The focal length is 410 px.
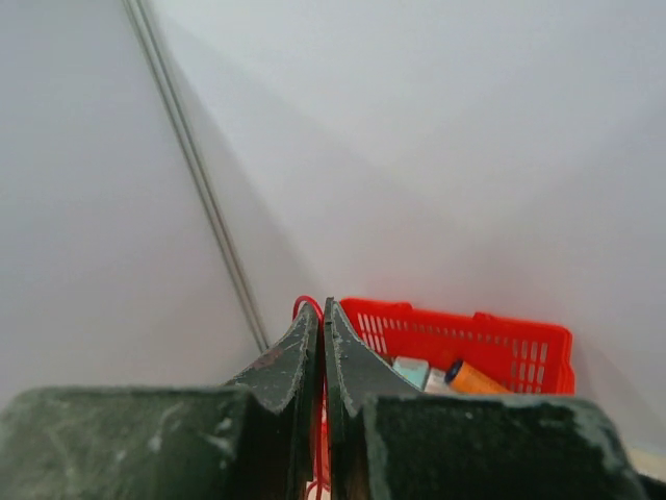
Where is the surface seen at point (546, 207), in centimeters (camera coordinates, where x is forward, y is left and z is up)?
(61.8, -32.6, 7.0)

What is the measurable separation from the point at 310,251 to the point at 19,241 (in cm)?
54.5

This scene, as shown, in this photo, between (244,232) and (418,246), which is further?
(244,232)

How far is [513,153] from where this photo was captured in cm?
60.7

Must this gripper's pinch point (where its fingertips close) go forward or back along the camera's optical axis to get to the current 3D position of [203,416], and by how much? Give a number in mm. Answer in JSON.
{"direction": "back", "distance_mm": 117}

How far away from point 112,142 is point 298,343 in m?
0.867

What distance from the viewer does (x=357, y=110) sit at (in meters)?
0.709

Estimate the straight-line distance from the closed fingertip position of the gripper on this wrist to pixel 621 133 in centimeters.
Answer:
56.2

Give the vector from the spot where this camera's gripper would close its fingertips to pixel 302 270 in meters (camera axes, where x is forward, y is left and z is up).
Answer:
(0.828, 0.069, -0.020)

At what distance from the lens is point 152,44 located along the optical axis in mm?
858

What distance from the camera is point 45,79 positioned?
714 mm

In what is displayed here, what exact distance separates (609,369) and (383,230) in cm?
45.9

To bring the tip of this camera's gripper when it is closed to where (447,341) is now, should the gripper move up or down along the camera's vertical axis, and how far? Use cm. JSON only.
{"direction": "down", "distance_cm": 15.1}

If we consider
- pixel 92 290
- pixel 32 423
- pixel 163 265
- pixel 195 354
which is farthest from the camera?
pixel 195 354

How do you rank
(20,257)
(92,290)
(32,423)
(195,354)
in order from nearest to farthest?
(32,423)
(20,257)
(92,290)
(195,354)

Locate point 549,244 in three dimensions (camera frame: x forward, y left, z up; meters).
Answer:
(0.643, -0.344, 0.015)

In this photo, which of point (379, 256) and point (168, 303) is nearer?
point (379, 256)

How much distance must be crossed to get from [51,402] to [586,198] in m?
0.680

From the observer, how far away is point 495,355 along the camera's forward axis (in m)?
0.756

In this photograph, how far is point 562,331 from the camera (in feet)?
2.185

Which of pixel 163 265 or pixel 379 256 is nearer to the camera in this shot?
pixel 379 256

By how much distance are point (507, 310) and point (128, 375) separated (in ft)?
2.588

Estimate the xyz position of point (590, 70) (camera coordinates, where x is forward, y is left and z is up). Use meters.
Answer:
(0.511, -0.327, 0.232)

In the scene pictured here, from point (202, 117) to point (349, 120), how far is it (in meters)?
0.376

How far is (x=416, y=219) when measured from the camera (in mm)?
749

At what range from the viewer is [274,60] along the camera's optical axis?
0.752 m

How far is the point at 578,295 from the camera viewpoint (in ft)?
2.159
